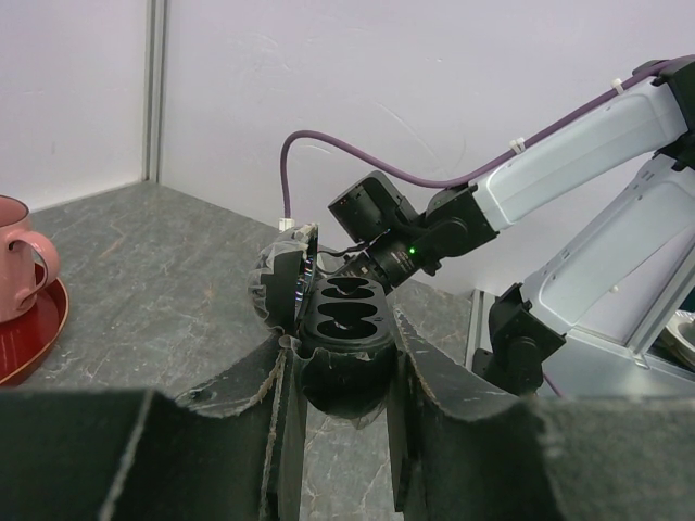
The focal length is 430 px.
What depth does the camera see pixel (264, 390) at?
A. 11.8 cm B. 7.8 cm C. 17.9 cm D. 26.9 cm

B

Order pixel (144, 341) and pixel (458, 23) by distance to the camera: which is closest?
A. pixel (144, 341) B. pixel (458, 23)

A

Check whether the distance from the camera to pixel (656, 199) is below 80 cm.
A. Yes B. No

A

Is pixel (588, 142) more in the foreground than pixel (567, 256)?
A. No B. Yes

B

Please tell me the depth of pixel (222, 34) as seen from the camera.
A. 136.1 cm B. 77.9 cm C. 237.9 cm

B

